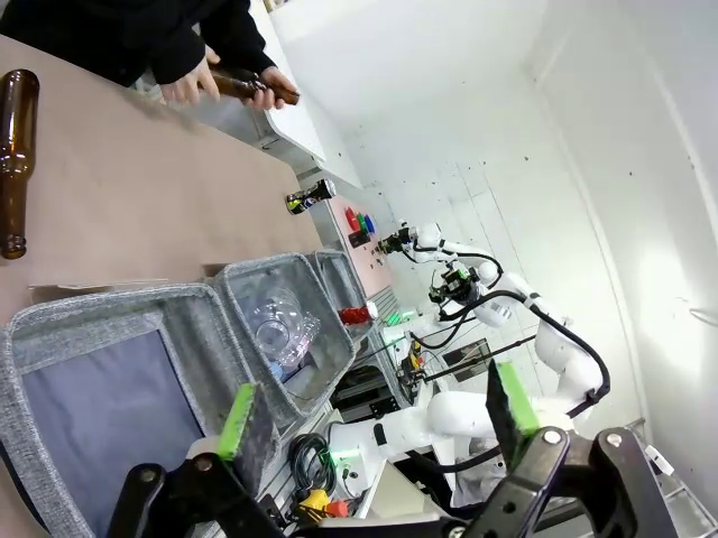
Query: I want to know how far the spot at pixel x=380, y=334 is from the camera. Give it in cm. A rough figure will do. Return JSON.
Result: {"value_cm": 209}
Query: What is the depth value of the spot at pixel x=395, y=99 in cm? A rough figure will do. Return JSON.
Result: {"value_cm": 301}
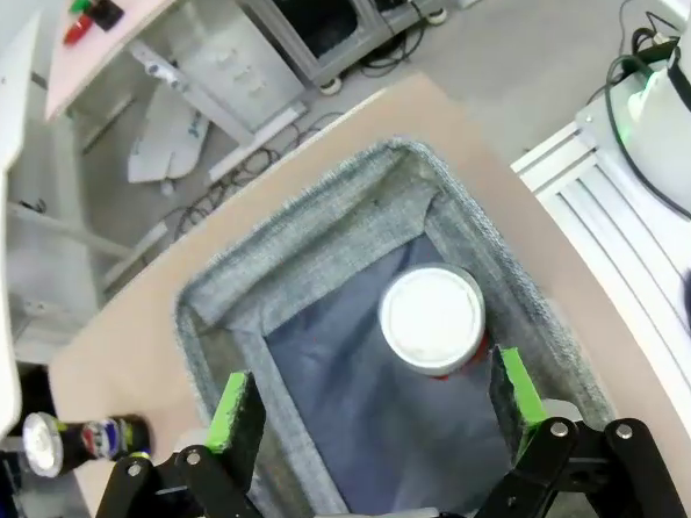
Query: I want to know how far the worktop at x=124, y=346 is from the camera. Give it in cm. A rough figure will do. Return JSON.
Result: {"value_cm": 42}
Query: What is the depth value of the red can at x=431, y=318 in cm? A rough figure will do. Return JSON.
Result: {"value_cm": 18}
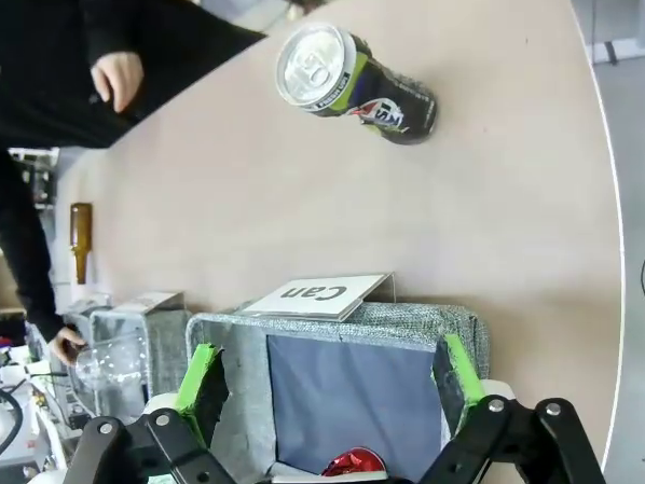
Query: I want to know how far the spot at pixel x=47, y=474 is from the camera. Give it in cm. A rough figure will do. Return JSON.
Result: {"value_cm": 67}
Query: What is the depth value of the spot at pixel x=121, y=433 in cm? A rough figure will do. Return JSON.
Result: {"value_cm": 9}
